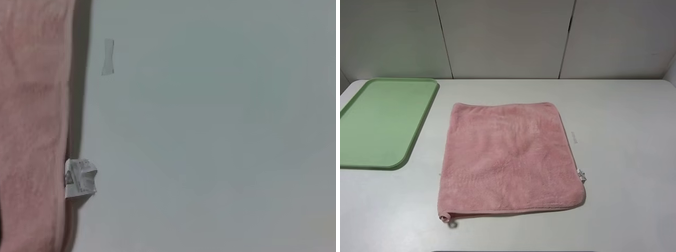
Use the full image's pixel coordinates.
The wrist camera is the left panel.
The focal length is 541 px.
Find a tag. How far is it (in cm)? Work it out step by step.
Location: (81, 177)
Edges: (81, 159), (81, 197)
Apparent span = 197 - 159 = 38 px
Real span ~ 2.8 cm
Distance = focal length * real span / apparent span = 541 * 2.8 / 38 = 39.9 cm
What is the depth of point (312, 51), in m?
0.464
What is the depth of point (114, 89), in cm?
45.5
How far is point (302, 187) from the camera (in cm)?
38.7
